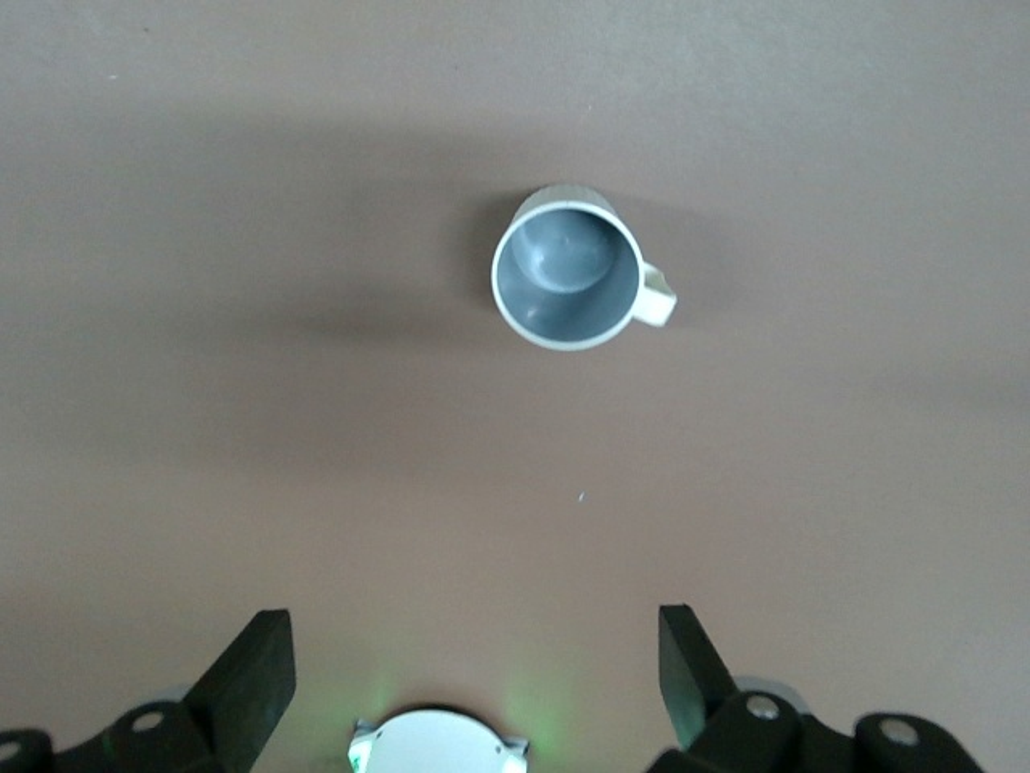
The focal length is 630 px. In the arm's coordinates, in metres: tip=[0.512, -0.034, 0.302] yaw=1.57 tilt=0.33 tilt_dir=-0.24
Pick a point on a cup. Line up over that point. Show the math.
Cup: pixel (570, 277)
Going straight down, the gripper lands at: (526, 326)
Gap right in the image ≈ 0.026 m
Gap up in the image ≈ 0.011 m
Image right, in the arm's axes = (cos(yaw), sin(yaw)) = (cos(1.57), sin(1.57)) = (0.001, 1.000)
Image up, in the arm's axes = (-sin(yaw), cos(yaw)) = (-1.000, 0.001)
Move = gap right × image right + gap up × image up = 0.026 × (0.001, 1.000) + 0.011 × (-1.000, 0.001) = (-0.011, 0.026) m
Goal = tip + move = (0.512, -0.034) + (-0.011, 0.026) = (0.501, -0.008) m
Distance to move = √((-0.011)² + 0.026²) = 0.028 m
Lined up before moving (within 0.02 m)? 0.028 ≥ 0.02, so no
